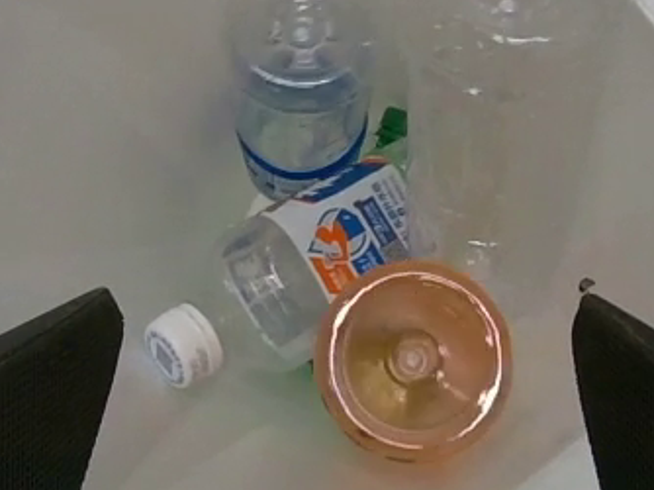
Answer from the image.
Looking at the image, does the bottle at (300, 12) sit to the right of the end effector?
no

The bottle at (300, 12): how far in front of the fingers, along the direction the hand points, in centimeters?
17.7 cm.

